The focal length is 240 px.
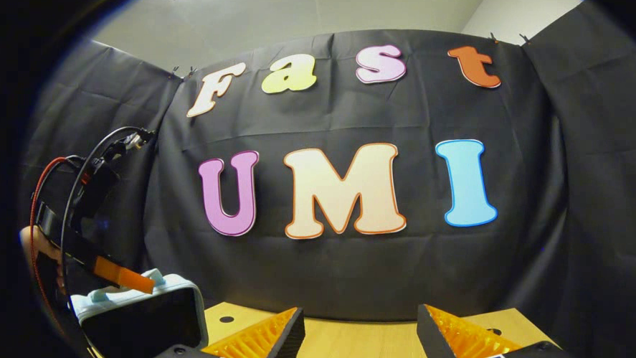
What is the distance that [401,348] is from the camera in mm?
417

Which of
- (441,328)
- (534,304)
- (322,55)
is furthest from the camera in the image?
(322,55)

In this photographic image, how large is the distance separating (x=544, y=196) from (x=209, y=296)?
4.454ft

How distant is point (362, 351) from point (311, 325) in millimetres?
216

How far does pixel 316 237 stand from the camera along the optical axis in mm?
679

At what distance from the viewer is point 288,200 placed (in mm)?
722

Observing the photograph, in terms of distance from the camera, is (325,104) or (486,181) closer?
(486,181)

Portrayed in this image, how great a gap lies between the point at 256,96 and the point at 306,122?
0.29m

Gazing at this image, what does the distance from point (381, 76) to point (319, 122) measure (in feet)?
1.05

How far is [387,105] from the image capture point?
751 millimetres

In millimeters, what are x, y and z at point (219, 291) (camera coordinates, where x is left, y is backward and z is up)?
(409, -745, -469)

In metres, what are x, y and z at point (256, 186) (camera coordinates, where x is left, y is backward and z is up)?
(0.209, -0.762, -0.025)

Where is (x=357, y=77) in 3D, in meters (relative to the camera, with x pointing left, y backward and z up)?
(-0.132, -0.812, 0.454)

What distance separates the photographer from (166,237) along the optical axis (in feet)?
2.77

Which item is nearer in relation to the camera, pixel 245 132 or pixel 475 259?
pixel 475 259

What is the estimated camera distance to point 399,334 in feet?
1.60

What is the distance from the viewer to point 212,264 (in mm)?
760

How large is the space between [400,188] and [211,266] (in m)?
0.76

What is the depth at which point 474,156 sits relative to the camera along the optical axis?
621 millimetres

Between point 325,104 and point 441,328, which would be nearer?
point 441,328

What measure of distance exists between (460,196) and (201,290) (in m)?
1.05

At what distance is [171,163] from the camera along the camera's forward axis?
0.91 metres

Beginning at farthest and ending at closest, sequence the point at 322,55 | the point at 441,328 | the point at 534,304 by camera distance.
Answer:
the point at 322,55 → the point at 534,304 → the point at 441,328
